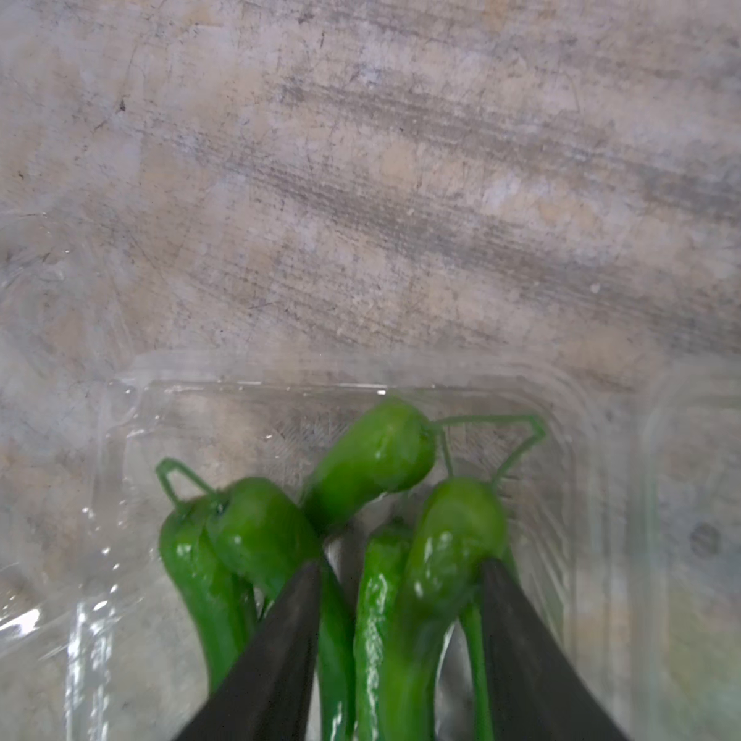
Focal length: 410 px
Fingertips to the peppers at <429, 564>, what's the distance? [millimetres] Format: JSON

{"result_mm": 9}

